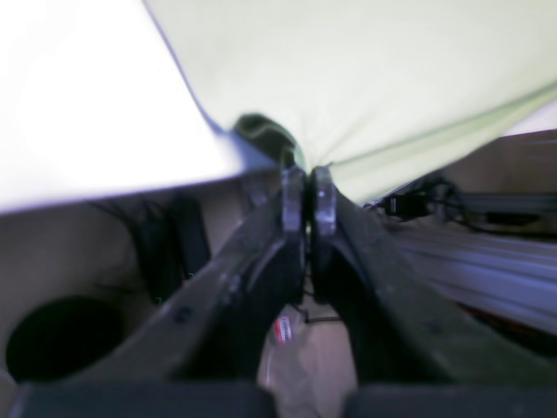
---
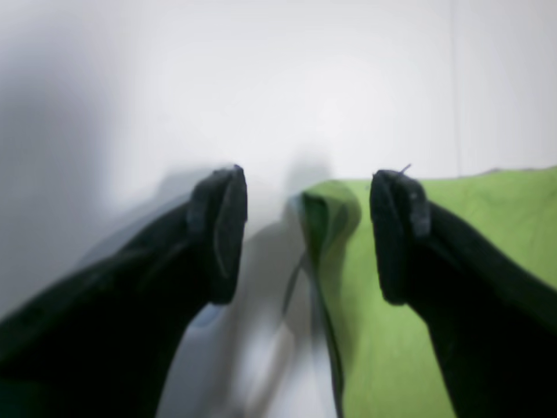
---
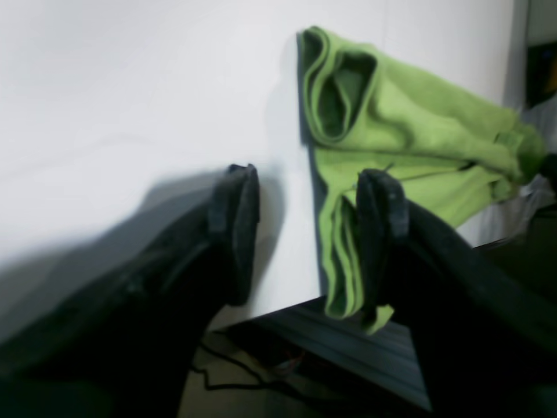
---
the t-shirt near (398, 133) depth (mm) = 179
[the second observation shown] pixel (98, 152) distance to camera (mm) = 115
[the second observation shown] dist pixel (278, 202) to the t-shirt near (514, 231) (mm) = 159
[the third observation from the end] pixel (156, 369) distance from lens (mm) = 53
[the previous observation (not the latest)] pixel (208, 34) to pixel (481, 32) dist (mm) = 175
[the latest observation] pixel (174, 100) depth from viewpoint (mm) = 118
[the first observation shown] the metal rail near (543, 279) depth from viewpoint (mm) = 255
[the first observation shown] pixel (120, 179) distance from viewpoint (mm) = 148
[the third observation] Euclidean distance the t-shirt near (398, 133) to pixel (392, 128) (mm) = 7
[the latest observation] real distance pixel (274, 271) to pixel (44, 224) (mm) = 90
